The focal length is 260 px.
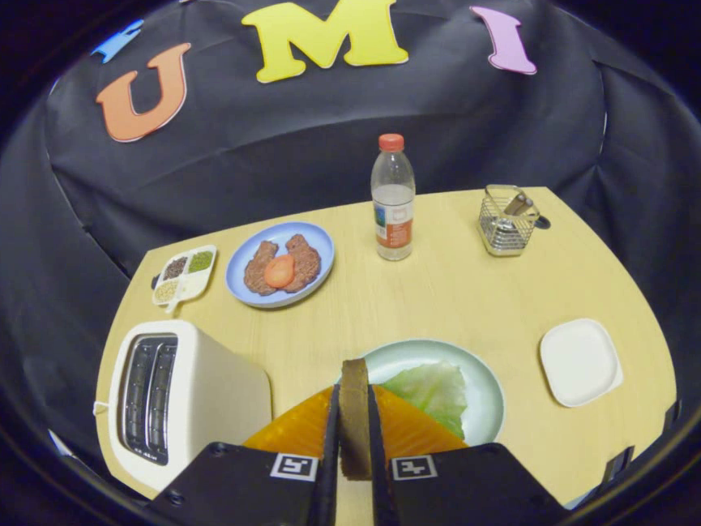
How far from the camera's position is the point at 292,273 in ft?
1.380

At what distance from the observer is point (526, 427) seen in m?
0.193

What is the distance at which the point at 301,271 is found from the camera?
42.9cm

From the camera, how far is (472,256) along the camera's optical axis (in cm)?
43.3

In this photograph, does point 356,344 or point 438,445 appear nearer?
point 438,445

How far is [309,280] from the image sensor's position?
1.378 ft

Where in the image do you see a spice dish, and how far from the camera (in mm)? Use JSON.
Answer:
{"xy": [184, 275], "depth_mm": 452}

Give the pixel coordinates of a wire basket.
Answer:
[507,221]

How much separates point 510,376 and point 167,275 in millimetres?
646

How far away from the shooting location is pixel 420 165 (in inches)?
25.70

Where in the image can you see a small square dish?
(579, 361)

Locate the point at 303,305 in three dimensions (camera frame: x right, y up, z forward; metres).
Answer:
(-0.074, -0.077, 0.400)

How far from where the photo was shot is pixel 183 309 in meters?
0.418

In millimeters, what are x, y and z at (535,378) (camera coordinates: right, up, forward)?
(241, -170, 243)

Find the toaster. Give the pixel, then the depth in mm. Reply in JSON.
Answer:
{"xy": [173, 395], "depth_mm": 136}

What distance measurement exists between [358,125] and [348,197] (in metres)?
0.235

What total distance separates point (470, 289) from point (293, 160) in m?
0.527

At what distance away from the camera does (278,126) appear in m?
0.531

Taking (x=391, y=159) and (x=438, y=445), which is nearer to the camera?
(x=438, y=445)

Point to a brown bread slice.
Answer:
(354,408)

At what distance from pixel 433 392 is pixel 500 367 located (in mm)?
106

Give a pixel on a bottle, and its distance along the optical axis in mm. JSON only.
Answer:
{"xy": [393, 198], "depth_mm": 346}

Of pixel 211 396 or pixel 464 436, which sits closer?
pixel 211 396
